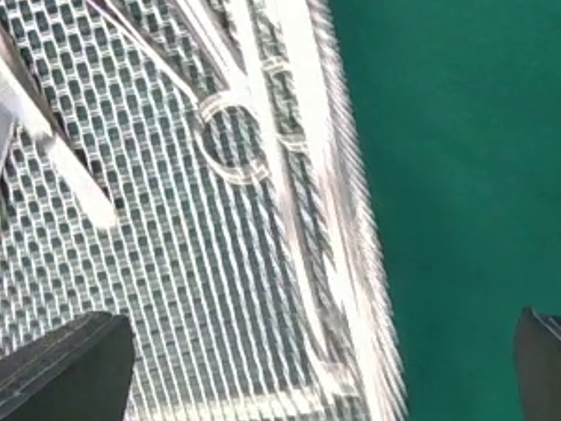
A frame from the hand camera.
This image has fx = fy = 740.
The spot at pixel (362,97) further away than the spot at pixel (15,285)? Answer: Nope
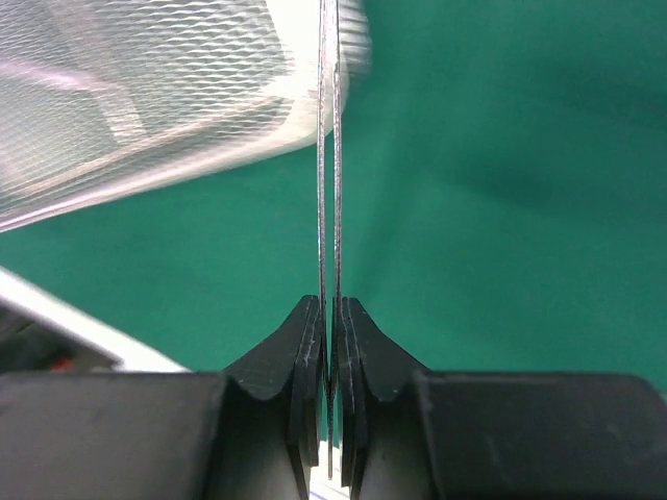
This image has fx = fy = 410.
The spot at pixel (461,82) further away than the spot at pixel (516,282)? Answer: Nope
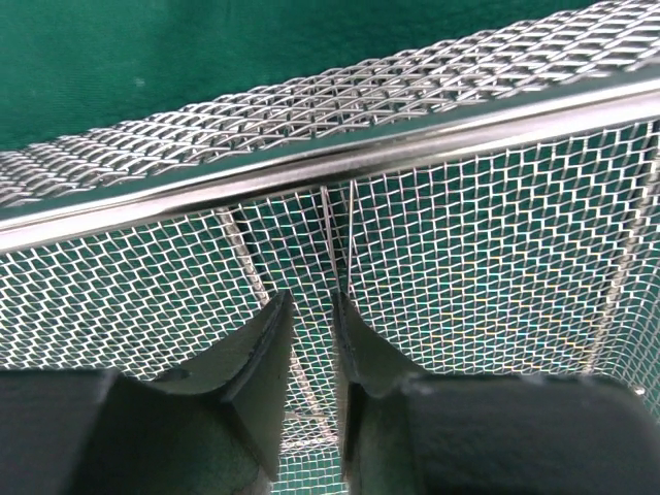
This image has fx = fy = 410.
The spot at pixel (608,287) further away than the spot at pixel (262,378)? Answer: Yep
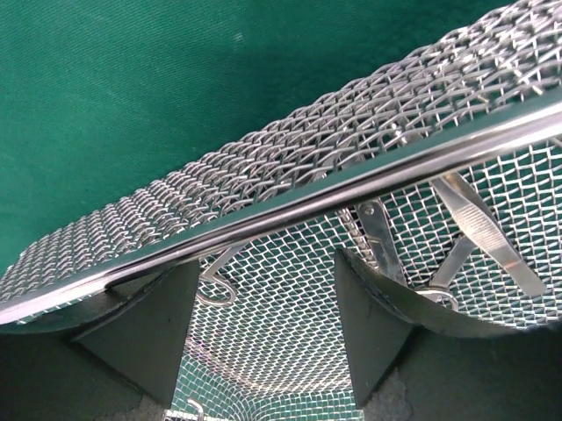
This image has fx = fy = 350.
The spot at pixel (222,399) further away than the spot at pixel (538,166)? Answer: Yep
